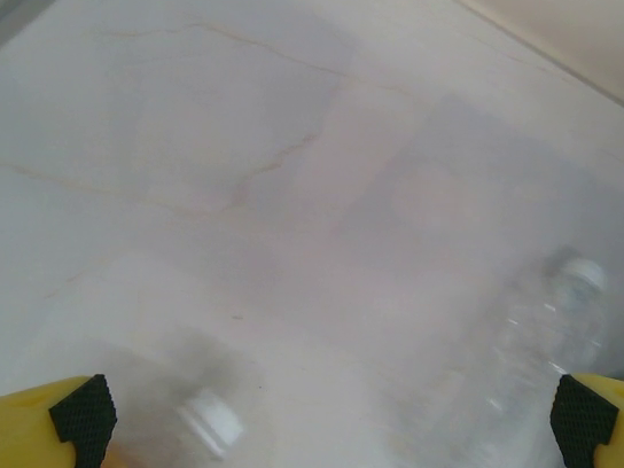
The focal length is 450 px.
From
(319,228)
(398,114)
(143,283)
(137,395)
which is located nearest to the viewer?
(137,395)

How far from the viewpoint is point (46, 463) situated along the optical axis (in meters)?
0.076

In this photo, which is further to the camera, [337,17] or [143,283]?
[337,17]

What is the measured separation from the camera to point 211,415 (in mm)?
251

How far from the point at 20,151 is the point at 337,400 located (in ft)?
0.798

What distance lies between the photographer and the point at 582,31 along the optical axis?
43.0 cm

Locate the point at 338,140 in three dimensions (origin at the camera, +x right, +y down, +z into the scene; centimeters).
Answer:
(2.0, -7.0, 33.8)

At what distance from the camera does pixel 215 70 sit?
0.330m

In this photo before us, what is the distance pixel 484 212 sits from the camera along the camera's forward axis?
0.351 metres

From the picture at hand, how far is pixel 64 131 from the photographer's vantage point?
28.4cm

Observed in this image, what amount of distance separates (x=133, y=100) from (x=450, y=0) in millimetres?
317

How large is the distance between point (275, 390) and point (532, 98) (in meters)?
0.349

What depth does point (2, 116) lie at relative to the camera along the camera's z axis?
27.8 centimetres

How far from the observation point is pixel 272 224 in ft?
0.983

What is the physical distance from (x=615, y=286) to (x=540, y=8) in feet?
0.892

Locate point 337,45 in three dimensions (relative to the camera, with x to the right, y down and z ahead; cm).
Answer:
(2.2, -15.6, 37.1)

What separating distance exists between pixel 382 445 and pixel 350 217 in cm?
14.7

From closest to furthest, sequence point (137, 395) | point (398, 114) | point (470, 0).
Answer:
point (137, 395), point (398, 114), point (470, 0)

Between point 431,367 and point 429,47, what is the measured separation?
0.910 feet

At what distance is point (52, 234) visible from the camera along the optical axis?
261mm

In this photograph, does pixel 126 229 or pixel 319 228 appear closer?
pixel 126 229

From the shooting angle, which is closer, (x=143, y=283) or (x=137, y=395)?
(x=137, y=395)

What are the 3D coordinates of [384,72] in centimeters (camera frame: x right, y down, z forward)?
(6.1, -13.5, 37.4)
